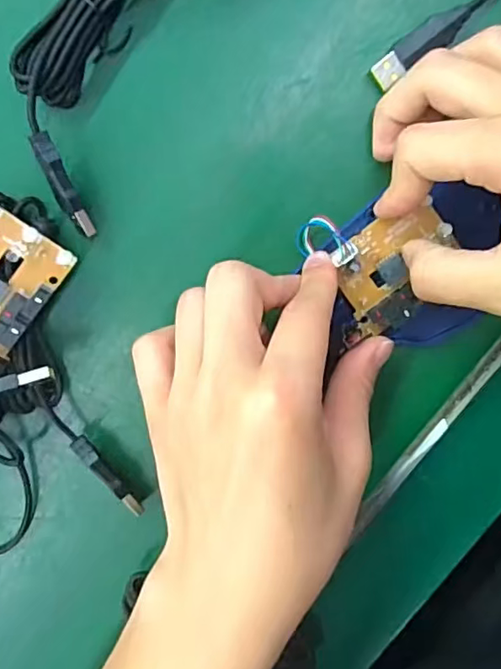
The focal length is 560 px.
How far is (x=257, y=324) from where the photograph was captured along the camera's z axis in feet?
0.712

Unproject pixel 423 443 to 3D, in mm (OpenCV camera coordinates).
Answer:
(88, 55, 285)

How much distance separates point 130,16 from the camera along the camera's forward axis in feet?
0.780

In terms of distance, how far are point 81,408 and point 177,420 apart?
0.086m

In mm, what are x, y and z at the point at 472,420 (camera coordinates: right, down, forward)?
(112, 43, 281)

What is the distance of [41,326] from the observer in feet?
0.877

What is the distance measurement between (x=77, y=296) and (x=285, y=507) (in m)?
0.142

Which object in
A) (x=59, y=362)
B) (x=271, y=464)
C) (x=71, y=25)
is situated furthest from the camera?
(x=59, y=362)

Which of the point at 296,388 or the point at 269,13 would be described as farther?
the point at 269,13

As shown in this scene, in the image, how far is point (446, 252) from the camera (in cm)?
21.7

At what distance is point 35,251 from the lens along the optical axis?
0.805ft

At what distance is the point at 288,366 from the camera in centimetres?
19.7

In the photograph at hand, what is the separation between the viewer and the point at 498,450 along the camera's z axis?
0.281 meters

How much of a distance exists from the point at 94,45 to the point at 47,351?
0.458 ft

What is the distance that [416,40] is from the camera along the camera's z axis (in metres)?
0.231

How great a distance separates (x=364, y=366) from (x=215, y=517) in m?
0.089

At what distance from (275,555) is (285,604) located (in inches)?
0.83

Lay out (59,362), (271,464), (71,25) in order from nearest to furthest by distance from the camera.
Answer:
(271,464)
(71,25)
(59,362)

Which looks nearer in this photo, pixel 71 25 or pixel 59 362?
pixel 71 25

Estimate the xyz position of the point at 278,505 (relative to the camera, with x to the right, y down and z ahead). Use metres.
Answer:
(0.010, 0.058, 0.196)

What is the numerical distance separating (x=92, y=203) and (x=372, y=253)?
13.2cm

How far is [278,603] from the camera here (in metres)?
0.205

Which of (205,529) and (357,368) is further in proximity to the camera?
(357,368)
